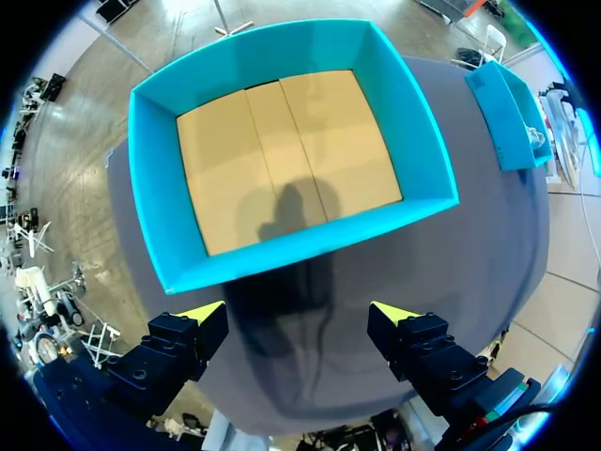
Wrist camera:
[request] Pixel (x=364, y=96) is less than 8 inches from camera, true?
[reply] no
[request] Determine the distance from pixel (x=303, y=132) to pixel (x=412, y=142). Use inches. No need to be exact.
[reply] 7 inches
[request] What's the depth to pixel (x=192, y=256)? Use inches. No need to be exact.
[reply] 11 inches
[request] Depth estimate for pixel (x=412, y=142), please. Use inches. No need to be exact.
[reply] 9 inches
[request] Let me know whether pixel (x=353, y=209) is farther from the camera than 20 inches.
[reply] no
